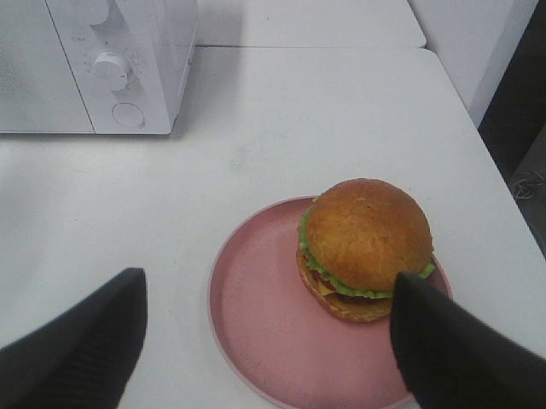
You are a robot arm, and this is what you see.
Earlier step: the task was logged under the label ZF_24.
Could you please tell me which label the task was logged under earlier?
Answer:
ZF_24
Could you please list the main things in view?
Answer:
Burger, pink plate, white countertop, grey appliance with knob, dark gripper fingers
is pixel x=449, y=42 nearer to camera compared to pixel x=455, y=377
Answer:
No.
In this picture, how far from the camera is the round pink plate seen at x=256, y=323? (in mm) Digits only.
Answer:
364
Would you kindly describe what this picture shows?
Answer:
A burger with lettuce sits on a round pink plate on a white surface, with a grey panel with a knob behind it and two dark gripper fingers in the foreground.
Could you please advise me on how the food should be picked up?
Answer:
Grip the burger gently from its sides so the bun isn't crushed and the layers stay together.
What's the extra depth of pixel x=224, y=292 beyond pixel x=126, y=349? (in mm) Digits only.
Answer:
278
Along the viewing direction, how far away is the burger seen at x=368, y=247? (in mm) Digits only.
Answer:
317
